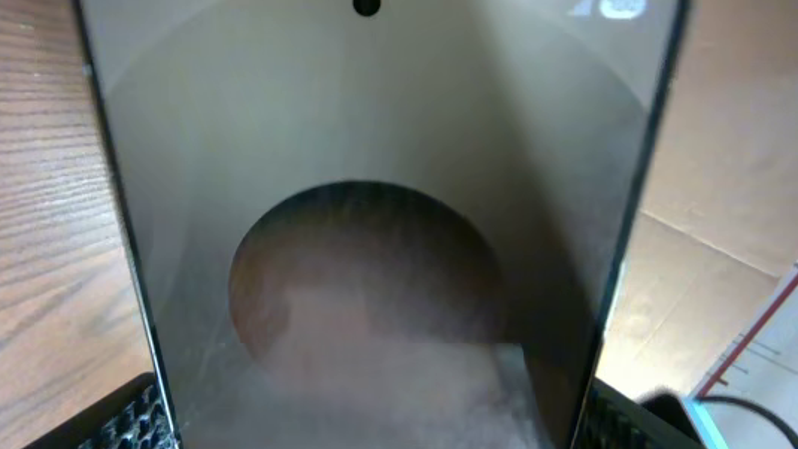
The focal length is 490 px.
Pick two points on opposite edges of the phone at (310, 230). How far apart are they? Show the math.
Real size ≈ 7.6 cm
Opposite edges: (124, 230), (628, 230)
Apparent size = 628 − 124 = 504 px
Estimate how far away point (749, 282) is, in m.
0.857
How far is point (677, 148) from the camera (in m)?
0.829
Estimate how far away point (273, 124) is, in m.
0.067
